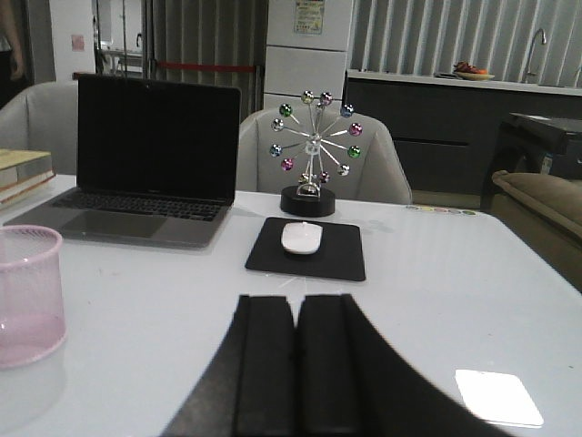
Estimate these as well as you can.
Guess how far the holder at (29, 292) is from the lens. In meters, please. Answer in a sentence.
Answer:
The z-distance from the camera to the holder at (29, 292) is 0.387 meters.
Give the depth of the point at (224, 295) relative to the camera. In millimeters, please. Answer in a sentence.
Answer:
From the lens, the point at (224, 295) is about 534 millimeters away.
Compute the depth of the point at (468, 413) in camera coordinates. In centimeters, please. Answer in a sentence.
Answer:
The distance between the lens and the point at (468, 413) is 7.2 centimeters.
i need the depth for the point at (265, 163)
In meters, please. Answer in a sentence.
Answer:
The range from the camera to the point at (265, 163) is 1.092 meters.
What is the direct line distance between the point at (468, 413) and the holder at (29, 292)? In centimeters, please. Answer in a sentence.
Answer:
Taking depth into account, the point at (468, 413) and the holder at (29, 292) are 40.4 centimeters apart.
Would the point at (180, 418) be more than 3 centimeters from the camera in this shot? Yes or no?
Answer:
Yes
